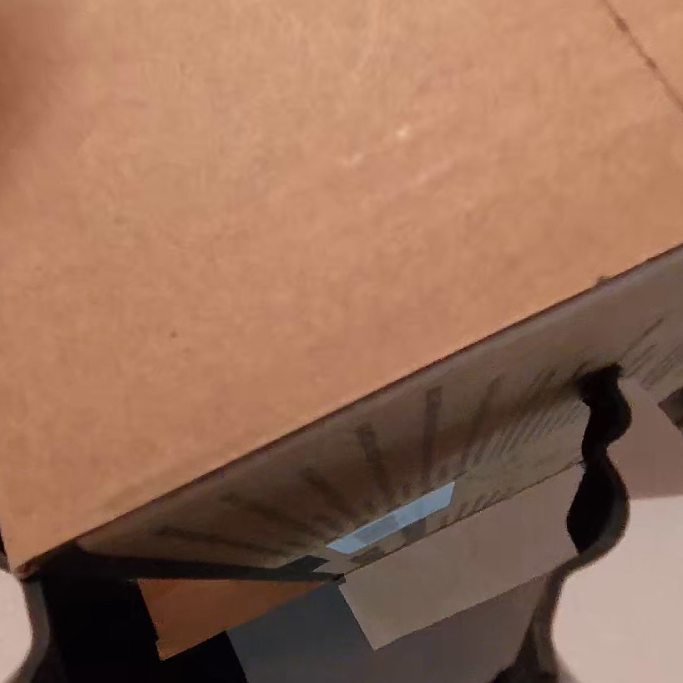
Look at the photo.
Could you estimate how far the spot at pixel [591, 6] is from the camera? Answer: 8.7cm
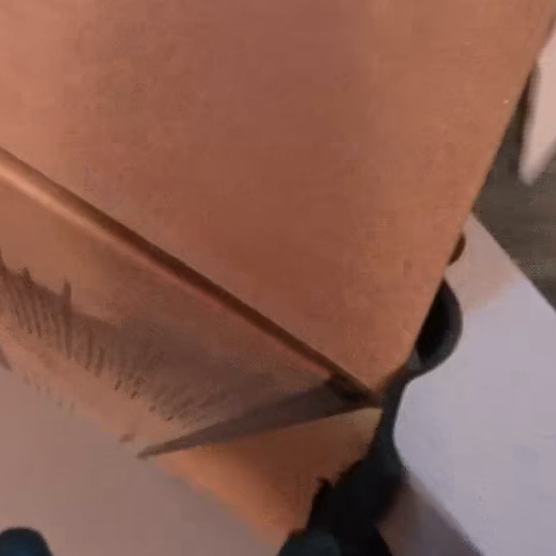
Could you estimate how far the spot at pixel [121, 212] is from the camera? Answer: 7.8cm
